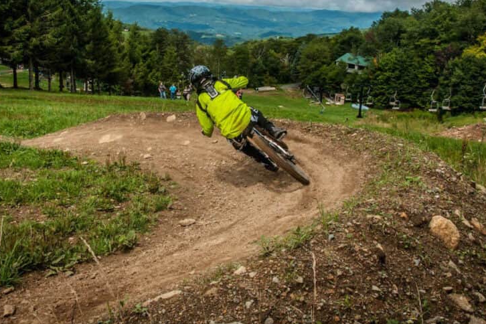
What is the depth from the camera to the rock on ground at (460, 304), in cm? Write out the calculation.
Edges: (452, 293), (472, 312)
Physical size across the line of sight ≈ 32.8 cm
Size in pixels = √((472 - 452)² + (312 - 293)²) = 28 px
Focal length ≈ 370 px
Distance from the camera = focal length · physical size / size in pixels = 370 · 32.8 / 28 = 433.4 cm
